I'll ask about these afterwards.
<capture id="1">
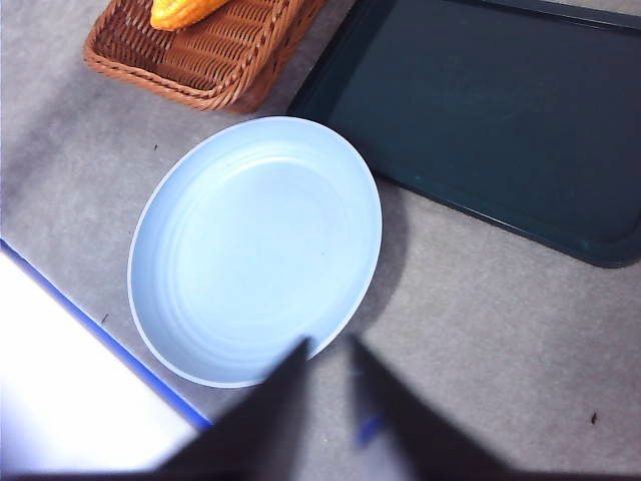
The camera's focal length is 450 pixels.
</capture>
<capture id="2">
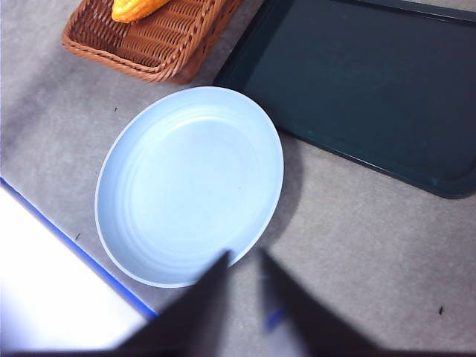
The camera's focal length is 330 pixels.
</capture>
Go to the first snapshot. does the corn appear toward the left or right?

Left

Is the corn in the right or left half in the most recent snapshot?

Left

